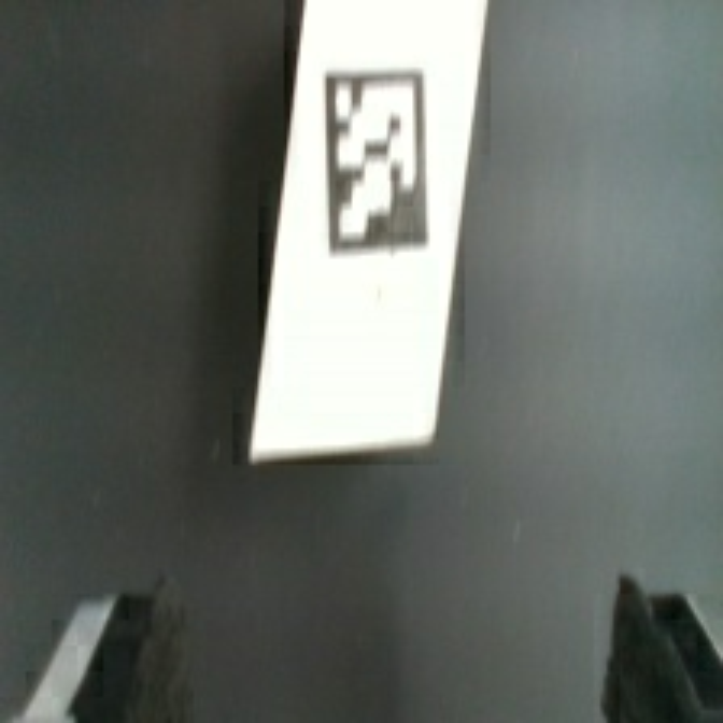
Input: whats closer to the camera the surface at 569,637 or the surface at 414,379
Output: the surface at 414,379
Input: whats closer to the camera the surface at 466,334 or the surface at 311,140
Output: the surface at 311,140
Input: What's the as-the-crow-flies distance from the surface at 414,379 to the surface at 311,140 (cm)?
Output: 3 cm
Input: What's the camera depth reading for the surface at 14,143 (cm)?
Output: 12 cm
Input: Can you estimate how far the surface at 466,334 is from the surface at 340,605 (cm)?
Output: 5 cm
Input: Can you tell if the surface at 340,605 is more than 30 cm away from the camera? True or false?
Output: false
